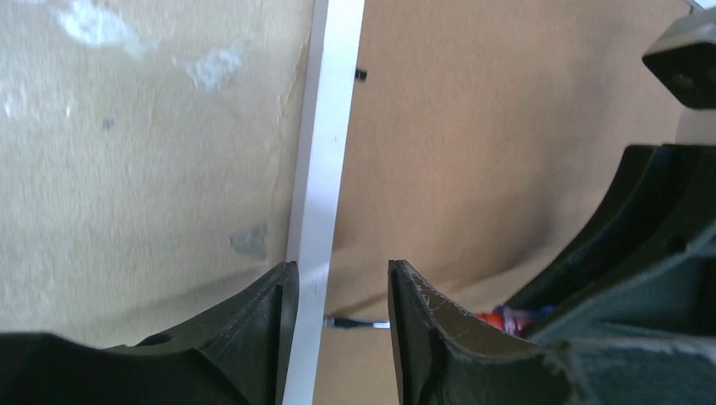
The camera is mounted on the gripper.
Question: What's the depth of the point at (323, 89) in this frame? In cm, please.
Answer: Around 14.4 centimeters.

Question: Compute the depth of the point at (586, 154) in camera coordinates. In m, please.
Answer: Around 0.252 meters.

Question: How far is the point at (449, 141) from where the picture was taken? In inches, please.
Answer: Around 7.4 inches.

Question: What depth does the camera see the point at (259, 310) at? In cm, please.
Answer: Around 9.3 centimeters.

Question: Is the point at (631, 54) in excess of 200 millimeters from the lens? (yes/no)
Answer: Yes.

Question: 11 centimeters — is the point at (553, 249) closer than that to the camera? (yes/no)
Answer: No.

